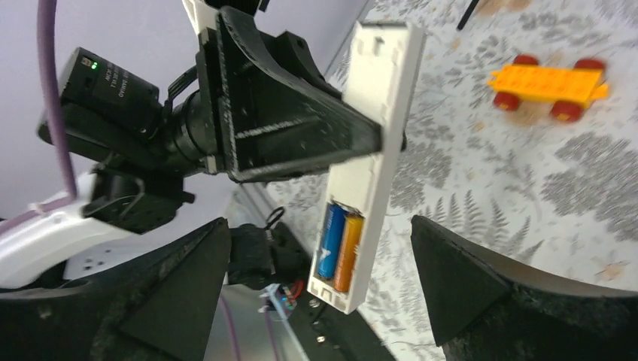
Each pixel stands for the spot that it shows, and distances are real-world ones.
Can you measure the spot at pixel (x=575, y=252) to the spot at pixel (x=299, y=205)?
425mm
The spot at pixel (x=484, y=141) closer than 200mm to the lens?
No
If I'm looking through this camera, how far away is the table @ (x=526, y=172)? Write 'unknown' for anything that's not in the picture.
363mm
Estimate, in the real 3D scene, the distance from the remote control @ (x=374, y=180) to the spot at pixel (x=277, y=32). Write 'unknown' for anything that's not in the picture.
598mm
